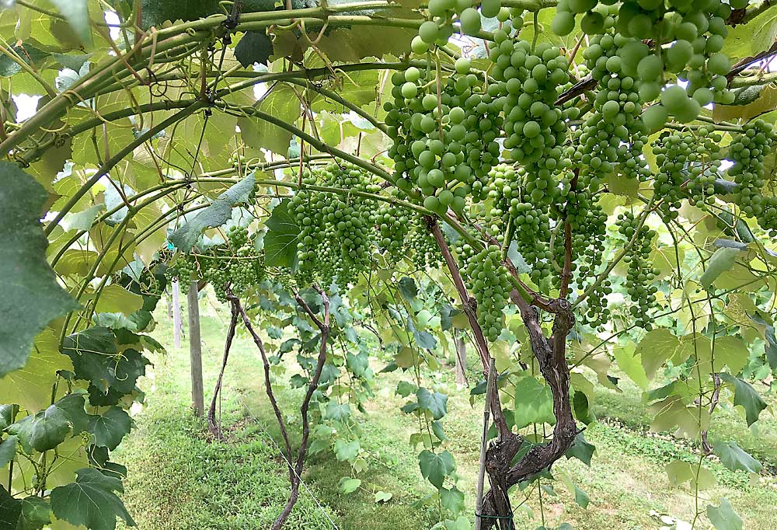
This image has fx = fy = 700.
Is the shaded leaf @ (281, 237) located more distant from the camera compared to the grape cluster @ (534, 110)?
yes
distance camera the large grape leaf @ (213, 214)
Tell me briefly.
45.4 in, roughly.
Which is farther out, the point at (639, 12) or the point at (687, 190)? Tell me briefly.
The point at (687, 190) is the more distant one.
